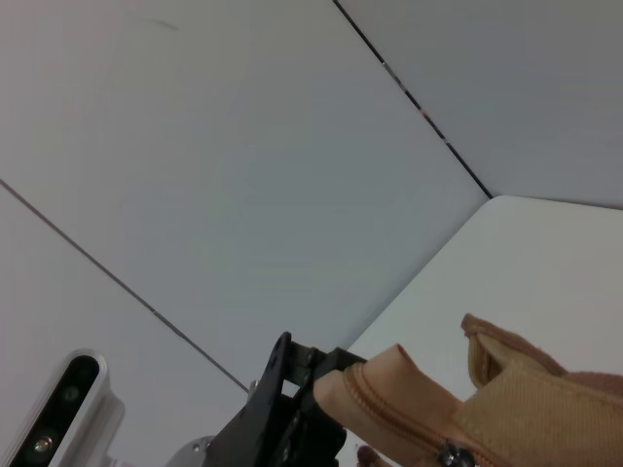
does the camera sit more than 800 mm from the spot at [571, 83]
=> no
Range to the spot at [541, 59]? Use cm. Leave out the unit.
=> 50.4
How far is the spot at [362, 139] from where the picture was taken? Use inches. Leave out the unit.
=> 28.6
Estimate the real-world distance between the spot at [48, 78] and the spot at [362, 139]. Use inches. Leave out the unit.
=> 13.9
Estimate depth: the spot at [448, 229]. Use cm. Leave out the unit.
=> 77.8
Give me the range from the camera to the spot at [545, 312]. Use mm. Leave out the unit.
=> 547
